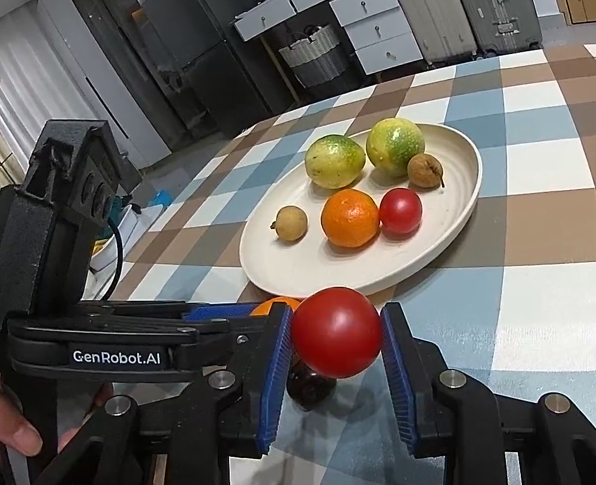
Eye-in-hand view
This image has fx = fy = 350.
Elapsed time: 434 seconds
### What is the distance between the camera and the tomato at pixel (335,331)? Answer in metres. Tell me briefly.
Looks like 0.107 m.

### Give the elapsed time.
434 seconds

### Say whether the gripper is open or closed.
Partly open, closed around a tomato.

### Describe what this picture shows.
A black gripper holds a red tomato over a table with a checkered cloth, in front of a pale plate of assorted fruit, with drawers and suitcases in the background.

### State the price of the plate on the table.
Can't tell from the photo.

